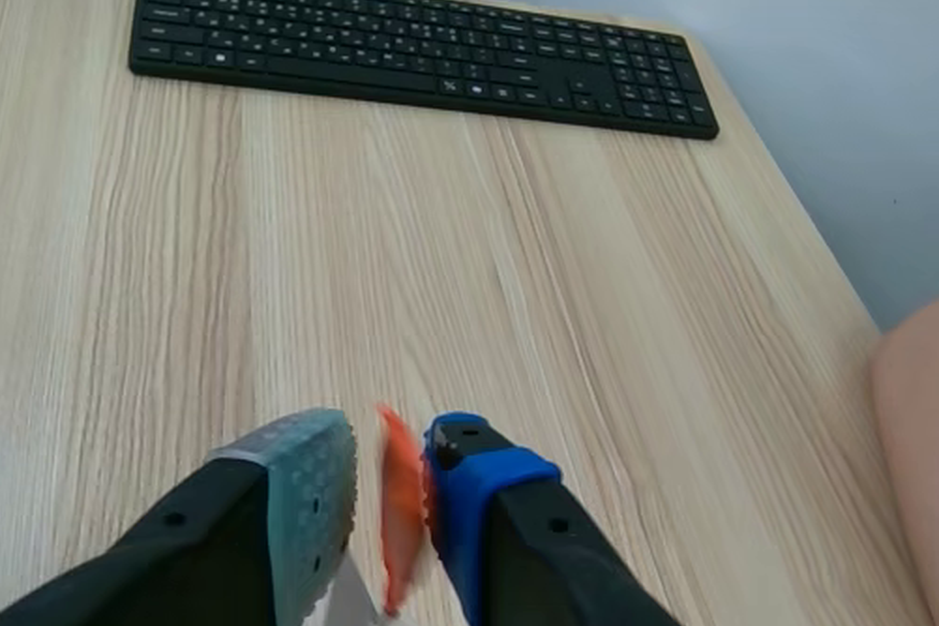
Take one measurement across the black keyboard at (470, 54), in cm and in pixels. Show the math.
Real size ≈ 41.0 cm
Edges: (136, 16), (700, 81)
Apparent size = √((700 - 136)² + (81 - 16)²) = 568 px
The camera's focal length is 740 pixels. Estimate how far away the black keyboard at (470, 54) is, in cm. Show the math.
Depth = focal length · real size / apparent size = 740 · 41.0 / 568 = 53.4 cm
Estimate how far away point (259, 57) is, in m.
0.469
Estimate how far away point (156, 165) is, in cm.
41.4
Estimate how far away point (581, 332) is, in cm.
41.5
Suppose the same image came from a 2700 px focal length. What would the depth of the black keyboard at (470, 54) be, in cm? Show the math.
Depth = focal length · real size / apparent size = 2700 · 41.0 / 568 = 194.9 cm
